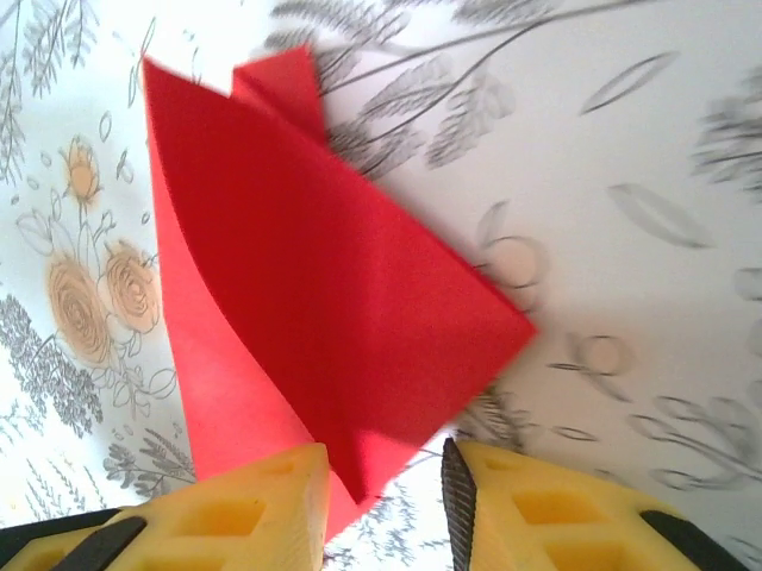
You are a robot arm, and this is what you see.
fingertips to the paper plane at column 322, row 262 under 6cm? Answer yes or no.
yes
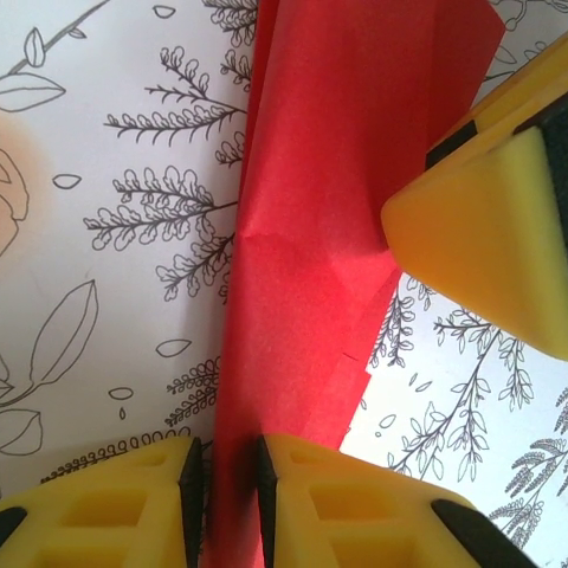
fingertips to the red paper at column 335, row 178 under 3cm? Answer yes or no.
no
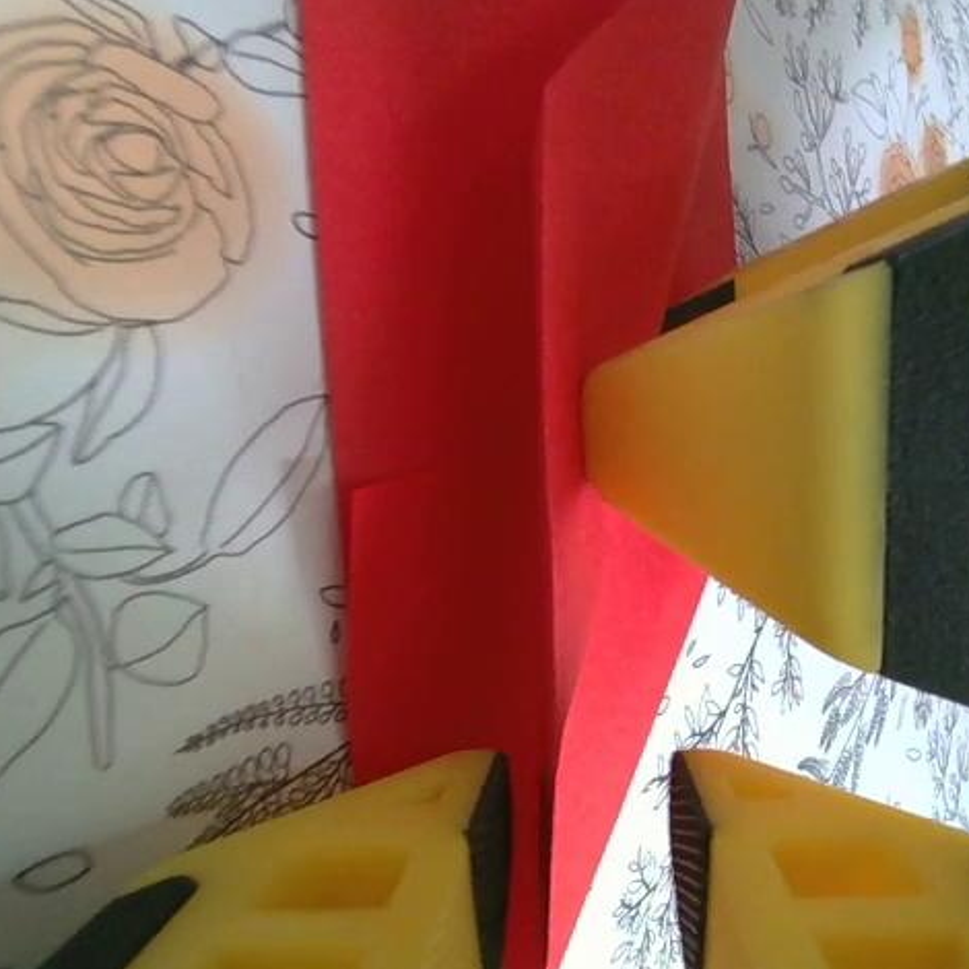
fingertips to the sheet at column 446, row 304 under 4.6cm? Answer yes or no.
no
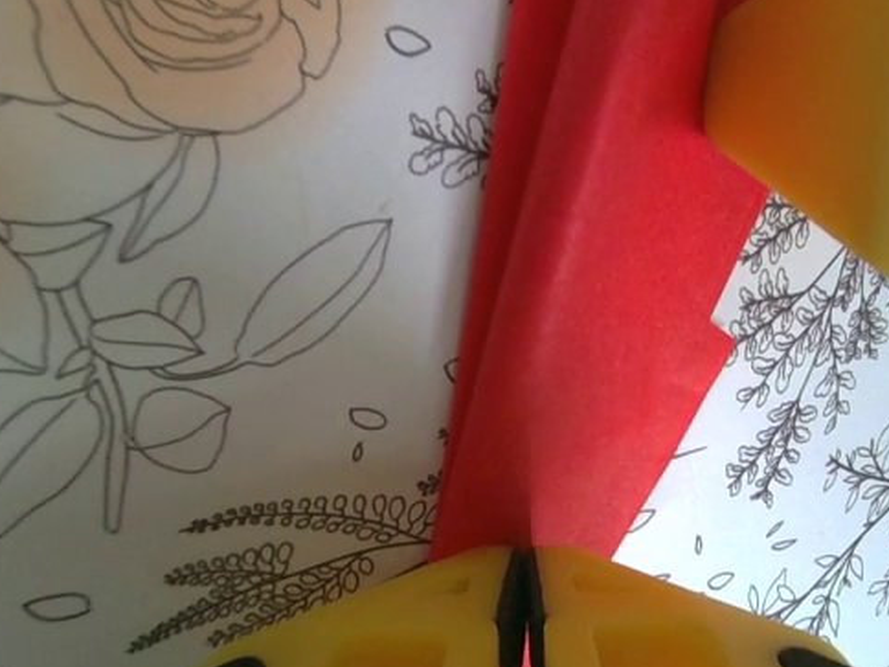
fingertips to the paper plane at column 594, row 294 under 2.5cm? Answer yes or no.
no
